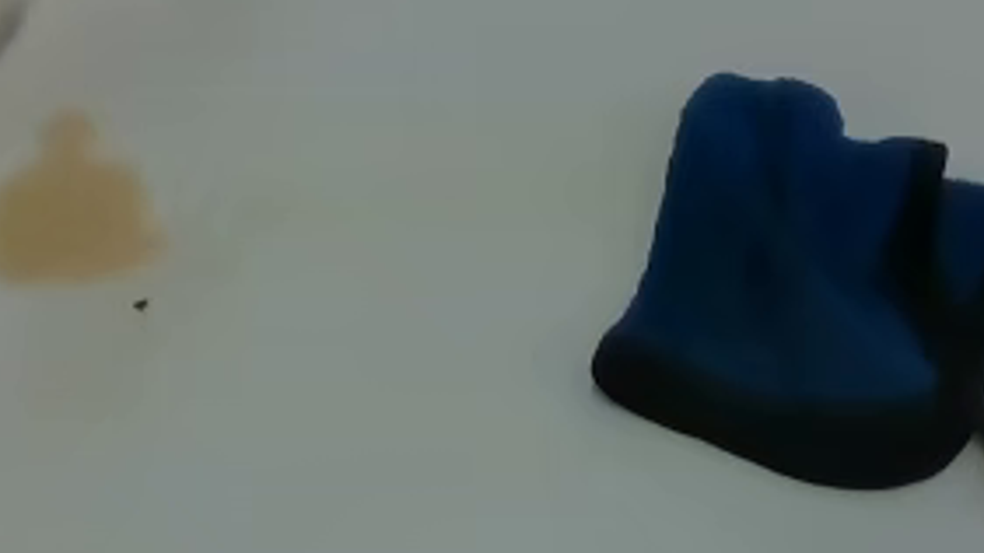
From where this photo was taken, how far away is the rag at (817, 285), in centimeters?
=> around 57.7cm
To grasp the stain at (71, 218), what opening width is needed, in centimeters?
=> around 5.1cm
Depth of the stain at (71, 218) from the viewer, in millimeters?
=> around 620mm
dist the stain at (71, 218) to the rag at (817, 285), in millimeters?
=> around 215mm
